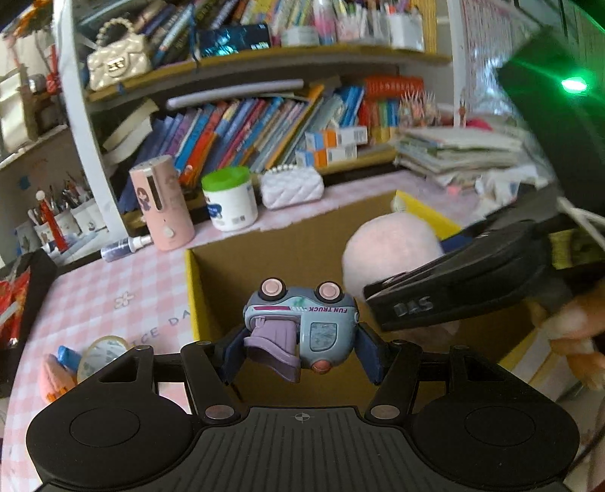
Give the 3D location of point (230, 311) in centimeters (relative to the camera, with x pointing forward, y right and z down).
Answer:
(29.1, -7.9, 5.3)

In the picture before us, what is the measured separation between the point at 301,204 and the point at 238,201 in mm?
142

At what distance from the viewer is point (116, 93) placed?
0.379 meters

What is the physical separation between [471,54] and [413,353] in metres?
1.464

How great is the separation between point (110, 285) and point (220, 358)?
451 millimetres

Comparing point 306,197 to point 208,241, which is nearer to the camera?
point 208,241

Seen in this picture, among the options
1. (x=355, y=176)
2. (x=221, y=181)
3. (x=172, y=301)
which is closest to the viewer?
(x=172, y=301)

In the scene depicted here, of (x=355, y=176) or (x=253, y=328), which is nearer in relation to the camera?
(x=253, y=328)

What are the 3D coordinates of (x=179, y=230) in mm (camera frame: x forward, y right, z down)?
(479, -228, -57)

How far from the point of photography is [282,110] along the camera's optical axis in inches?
23.47

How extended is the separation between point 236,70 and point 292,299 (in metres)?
0.627

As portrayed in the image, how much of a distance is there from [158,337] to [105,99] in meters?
0.469

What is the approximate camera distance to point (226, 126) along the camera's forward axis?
1.859 ft

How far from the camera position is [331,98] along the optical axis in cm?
62.7

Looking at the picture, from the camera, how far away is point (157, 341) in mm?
313

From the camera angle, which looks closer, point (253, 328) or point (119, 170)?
point (253, 328)

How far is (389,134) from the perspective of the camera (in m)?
0.779

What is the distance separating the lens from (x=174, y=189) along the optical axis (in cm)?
45.0

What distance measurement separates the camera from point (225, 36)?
0.436 meters

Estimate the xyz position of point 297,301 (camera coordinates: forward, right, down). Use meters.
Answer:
(0.128, -0.003, 0.018)

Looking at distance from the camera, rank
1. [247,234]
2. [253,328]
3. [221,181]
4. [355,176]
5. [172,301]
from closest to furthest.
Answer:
[253,328] → [247,234] → [172,301] → [221,181] → [355,176]

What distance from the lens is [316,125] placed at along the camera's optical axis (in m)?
0.641

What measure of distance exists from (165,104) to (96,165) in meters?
0.204
